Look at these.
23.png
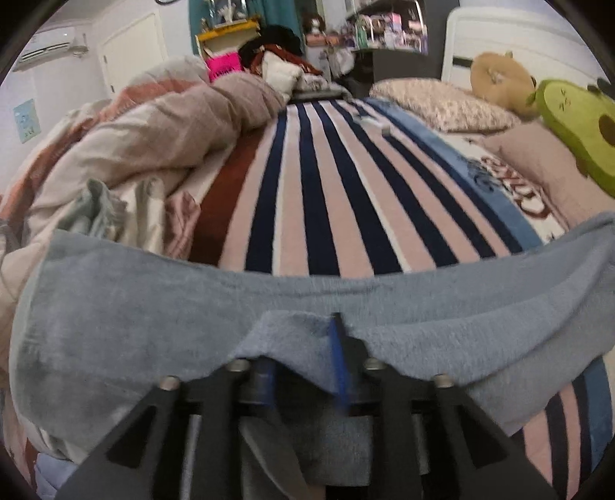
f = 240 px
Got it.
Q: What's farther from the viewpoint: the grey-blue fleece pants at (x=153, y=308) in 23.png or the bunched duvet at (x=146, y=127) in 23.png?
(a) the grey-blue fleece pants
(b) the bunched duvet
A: b
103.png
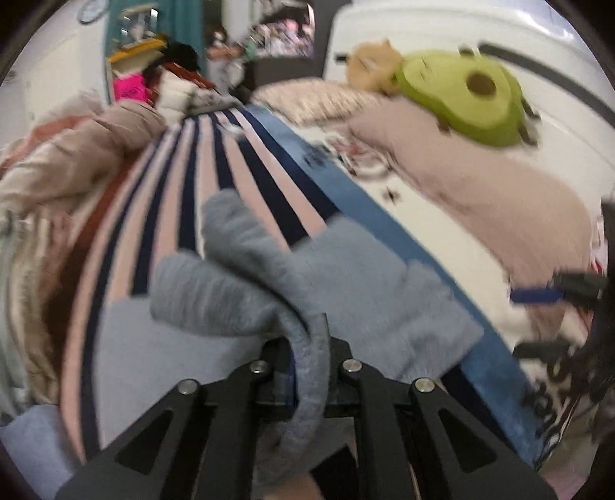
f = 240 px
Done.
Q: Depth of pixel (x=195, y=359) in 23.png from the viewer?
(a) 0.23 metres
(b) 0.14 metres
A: b
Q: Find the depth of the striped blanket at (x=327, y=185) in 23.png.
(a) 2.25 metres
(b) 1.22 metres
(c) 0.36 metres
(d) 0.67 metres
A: c
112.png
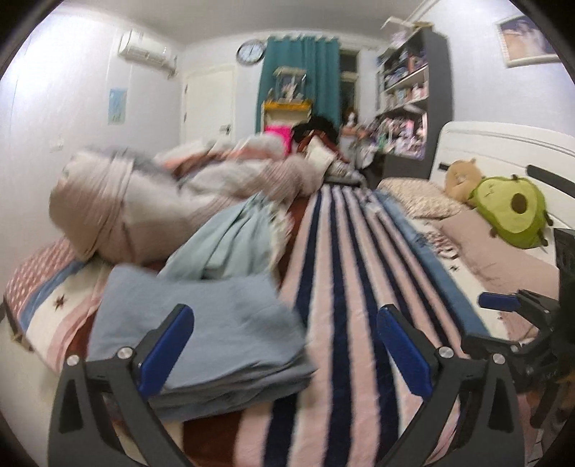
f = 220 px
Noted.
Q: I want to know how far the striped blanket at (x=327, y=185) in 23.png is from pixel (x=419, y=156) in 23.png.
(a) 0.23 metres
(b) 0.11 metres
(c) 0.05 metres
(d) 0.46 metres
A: a
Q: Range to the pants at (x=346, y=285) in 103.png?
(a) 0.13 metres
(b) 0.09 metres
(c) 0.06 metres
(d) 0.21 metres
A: d
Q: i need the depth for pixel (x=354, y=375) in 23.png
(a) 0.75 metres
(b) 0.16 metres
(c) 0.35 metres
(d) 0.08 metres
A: d
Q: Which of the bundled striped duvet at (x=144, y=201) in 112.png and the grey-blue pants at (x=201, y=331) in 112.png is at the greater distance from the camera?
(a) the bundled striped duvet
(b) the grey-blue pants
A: a
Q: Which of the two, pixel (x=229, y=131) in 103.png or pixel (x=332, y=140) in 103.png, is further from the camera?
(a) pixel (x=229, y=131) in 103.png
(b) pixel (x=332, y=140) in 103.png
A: a
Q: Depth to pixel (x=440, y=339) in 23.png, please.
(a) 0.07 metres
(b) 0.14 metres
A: b
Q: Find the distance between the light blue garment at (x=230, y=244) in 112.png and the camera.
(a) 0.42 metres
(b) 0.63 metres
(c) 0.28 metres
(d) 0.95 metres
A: a
